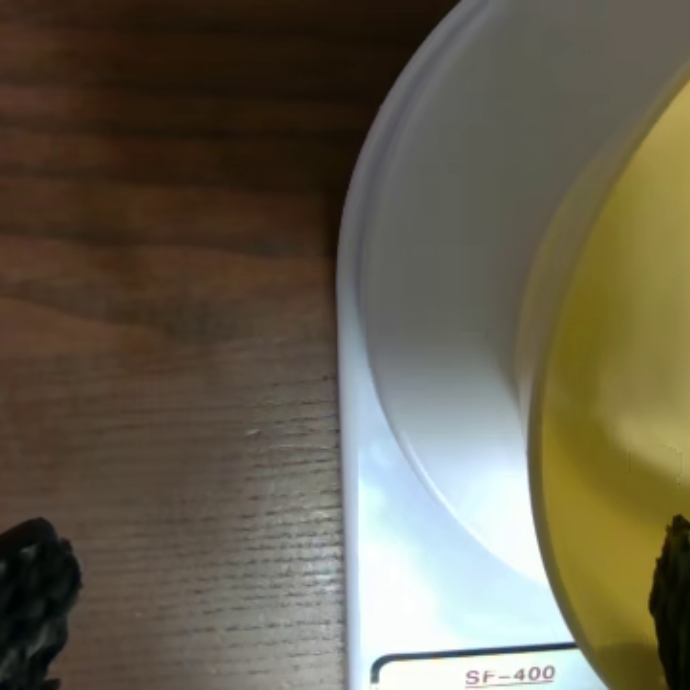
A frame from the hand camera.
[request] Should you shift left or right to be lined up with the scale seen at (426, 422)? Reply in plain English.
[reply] Measured against the claw, the scale seen at (426, 422) lies right.
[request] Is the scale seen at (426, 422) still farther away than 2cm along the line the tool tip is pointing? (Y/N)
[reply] Y
